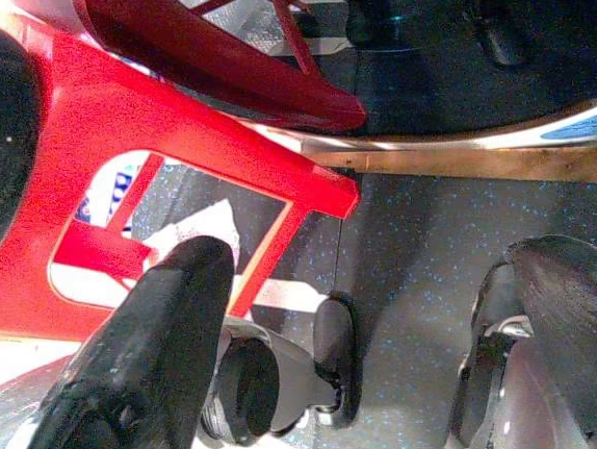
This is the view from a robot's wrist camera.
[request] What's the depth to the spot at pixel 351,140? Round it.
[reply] 66 centimetres.
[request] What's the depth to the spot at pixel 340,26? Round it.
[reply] 56 centimetres.
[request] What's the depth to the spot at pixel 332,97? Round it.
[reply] 59 centimetres.
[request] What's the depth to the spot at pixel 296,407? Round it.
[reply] 45 centimetres.
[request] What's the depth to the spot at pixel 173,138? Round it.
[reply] 41 centimetres.
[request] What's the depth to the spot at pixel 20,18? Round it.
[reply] 35 centimetres.
